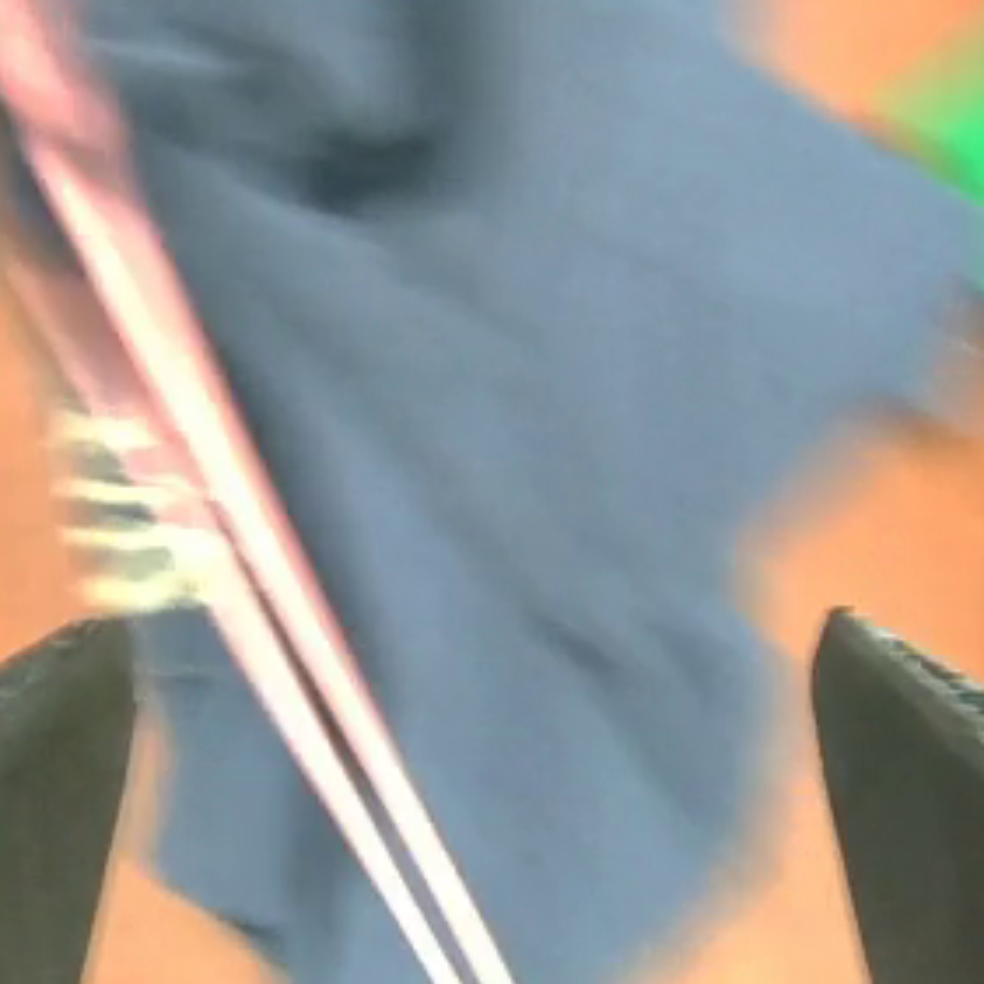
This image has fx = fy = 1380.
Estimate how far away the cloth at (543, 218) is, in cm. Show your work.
Real span ≈ 18.7 cm
Edges: (226, 367), (797, 100)
Span in pixels = √((797 - 226)² + (367 - 100)²) = 630 px
Depth = focal length × real span / span in pixels = 1380 × 18.7 / 630 = 41.0 cm
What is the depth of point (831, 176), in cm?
40.5
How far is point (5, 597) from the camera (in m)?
0.405
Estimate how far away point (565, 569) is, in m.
0.352
